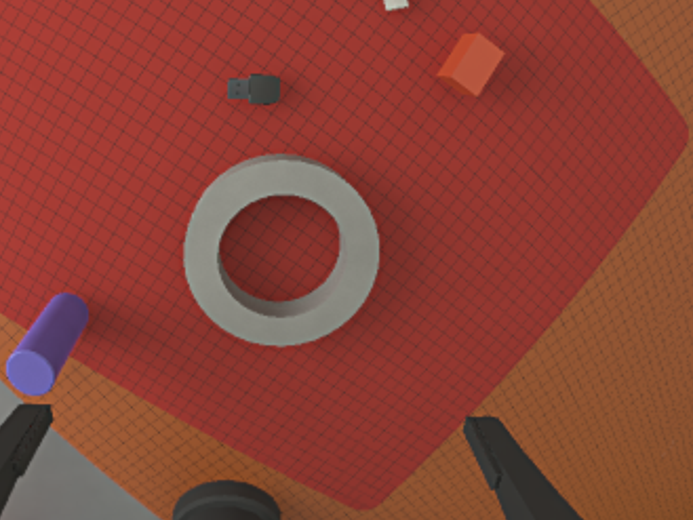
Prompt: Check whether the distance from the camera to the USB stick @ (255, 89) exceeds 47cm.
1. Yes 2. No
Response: 2

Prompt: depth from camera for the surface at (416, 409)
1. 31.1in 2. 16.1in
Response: 2

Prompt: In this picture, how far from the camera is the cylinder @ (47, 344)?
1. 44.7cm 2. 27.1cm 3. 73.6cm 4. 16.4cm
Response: 2

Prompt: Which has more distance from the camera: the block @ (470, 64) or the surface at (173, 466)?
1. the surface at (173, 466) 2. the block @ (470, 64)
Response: 1

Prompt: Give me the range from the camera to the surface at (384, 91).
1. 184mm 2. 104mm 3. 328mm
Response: 3

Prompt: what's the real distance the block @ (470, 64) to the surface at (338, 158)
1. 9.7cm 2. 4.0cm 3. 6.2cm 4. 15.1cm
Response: 1

